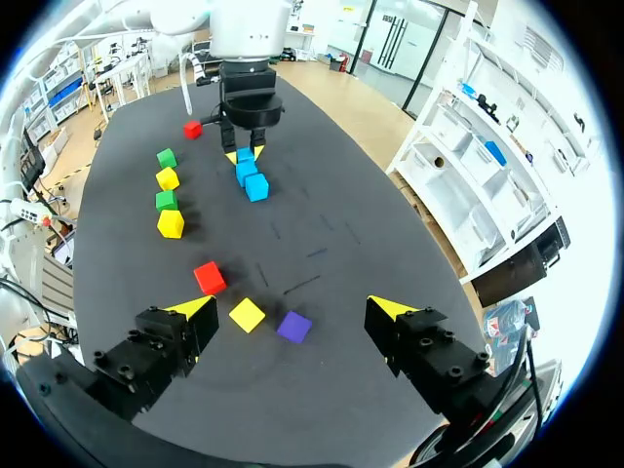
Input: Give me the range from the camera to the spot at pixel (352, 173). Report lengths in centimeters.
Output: 41.5
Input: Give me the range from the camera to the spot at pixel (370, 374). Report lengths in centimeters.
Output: 21.8
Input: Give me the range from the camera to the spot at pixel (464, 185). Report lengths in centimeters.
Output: 133.0
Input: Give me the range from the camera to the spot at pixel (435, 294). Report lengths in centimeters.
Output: 29.9
